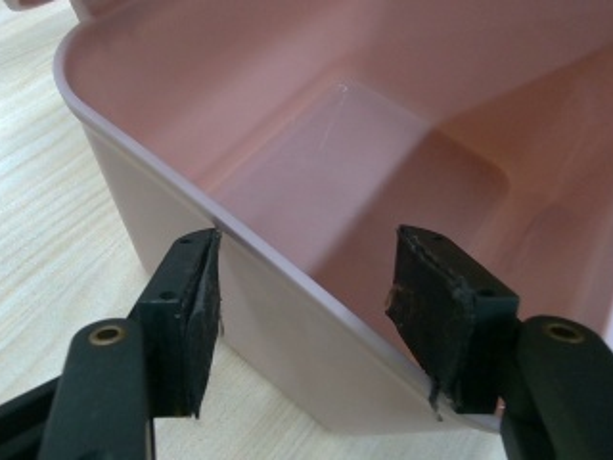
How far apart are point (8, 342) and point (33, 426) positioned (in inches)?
6.42

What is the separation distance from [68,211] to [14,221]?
0.03 m

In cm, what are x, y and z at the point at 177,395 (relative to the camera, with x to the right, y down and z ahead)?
(-2.2, 2.8, 6.8)

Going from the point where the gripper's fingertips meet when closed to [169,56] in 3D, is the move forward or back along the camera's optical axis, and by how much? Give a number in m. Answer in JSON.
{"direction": "forward", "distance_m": 0.041}

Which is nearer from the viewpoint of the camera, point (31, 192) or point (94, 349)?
point (94, 349)

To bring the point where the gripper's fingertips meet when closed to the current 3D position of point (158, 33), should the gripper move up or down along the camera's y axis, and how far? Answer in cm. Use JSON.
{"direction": "up", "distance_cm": 7.5}

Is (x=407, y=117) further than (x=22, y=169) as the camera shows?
Yes

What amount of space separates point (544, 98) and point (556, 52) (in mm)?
26

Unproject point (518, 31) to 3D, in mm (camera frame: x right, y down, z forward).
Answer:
(110, -104, 225)

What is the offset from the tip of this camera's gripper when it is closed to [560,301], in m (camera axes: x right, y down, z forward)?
(0.067, 0.013, 0.003)

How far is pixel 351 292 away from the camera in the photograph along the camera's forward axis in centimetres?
22.7

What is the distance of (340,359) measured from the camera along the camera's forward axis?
0.10 meters

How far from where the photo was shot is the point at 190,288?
0.07 meters

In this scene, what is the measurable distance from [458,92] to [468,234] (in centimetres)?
9.0

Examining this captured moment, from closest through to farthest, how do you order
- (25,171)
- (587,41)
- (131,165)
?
(131,165), (587,41), (25,171)

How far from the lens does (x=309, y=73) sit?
0.25m

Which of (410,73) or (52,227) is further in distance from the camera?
(410,73)

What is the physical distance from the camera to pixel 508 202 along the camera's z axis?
271mm

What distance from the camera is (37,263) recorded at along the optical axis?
20.5 cm

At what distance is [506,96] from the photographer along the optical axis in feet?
0.83

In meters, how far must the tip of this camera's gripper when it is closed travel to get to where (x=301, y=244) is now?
0.12

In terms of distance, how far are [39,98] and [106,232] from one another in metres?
0.12

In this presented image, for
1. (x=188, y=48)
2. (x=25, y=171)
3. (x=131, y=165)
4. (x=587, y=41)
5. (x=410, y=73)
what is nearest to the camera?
(x=131, y=165)

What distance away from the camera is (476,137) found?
0.923ft

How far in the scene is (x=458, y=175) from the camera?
0.28 m

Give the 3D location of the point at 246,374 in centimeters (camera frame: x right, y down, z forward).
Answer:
(-2.9, 7.0, 19.9)

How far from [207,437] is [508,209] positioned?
0.22 meters
